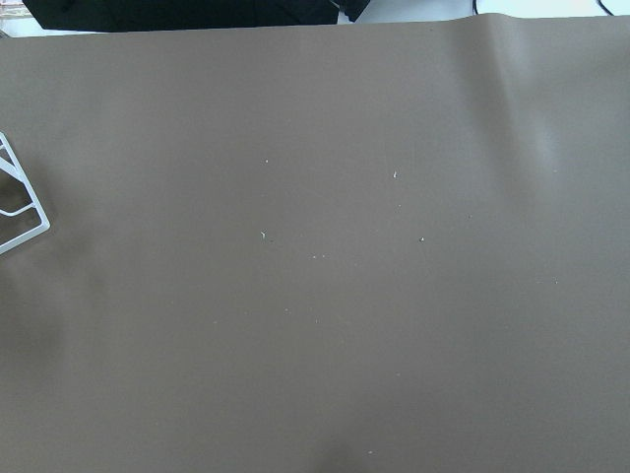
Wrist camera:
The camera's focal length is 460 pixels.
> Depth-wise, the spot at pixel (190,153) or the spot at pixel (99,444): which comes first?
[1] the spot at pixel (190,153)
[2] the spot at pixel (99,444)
2
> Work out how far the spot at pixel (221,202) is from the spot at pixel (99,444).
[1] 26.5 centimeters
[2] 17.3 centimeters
1
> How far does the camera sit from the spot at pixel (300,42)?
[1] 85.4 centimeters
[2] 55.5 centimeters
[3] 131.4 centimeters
2
